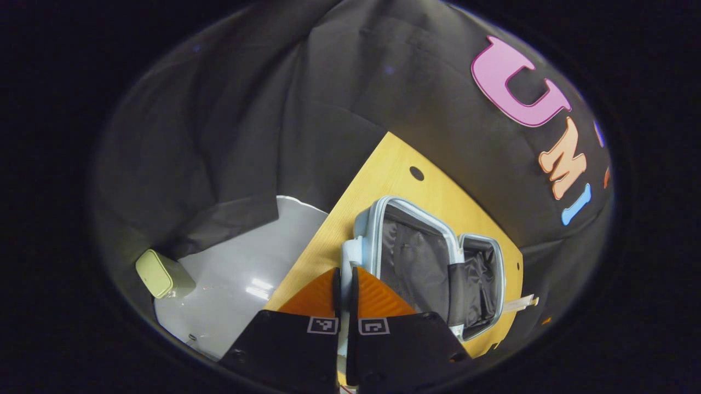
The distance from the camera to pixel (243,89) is 12.0 in.
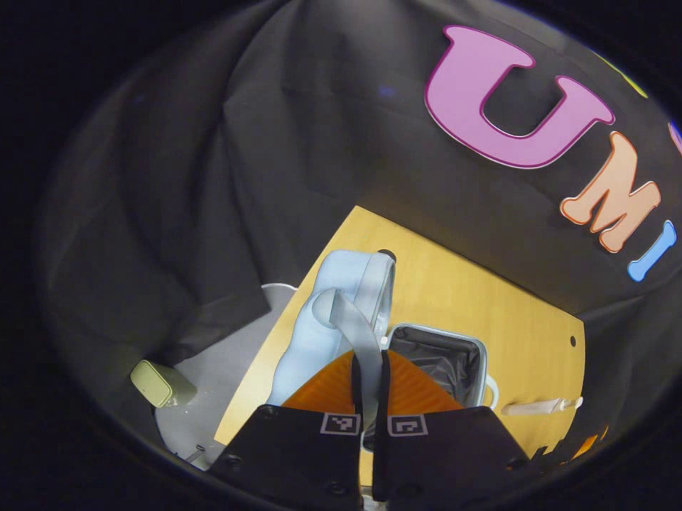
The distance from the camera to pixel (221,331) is 35.5 in.
